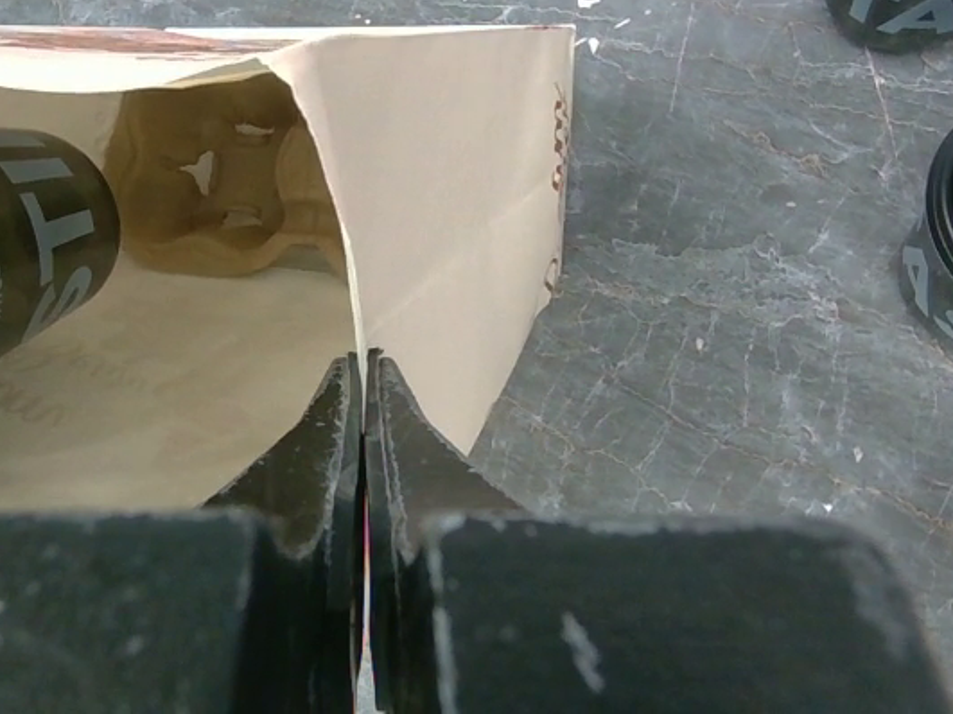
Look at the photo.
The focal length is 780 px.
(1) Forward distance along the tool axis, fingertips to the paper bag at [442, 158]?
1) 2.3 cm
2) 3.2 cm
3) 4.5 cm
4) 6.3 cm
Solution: 3
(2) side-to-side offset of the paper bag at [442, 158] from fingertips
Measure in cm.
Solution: 1.6 cm to the right
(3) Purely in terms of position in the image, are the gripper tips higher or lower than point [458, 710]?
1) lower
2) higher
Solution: 2
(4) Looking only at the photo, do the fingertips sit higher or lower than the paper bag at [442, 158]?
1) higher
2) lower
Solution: 2
